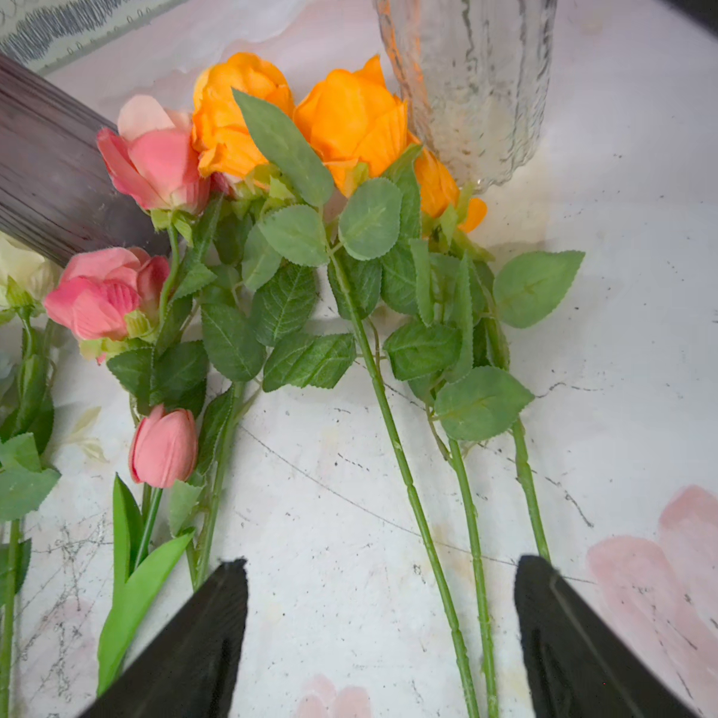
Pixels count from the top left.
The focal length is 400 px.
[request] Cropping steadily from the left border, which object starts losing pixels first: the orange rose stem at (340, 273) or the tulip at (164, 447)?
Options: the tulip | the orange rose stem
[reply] the tulip
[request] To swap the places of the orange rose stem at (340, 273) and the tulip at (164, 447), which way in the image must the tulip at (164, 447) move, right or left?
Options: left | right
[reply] right
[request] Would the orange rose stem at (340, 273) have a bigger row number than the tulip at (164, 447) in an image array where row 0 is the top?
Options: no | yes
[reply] no
